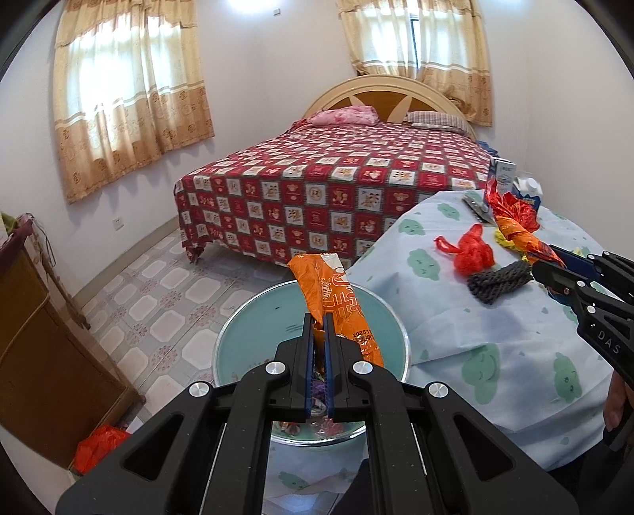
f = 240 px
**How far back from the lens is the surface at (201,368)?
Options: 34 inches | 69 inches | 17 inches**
34 inches

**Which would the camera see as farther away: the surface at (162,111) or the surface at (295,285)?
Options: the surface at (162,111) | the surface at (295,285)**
the surface at (162,111)

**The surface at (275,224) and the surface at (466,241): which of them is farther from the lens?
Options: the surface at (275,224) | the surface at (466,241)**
the surface at (275,224)

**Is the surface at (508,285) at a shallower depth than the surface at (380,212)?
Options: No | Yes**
Yes

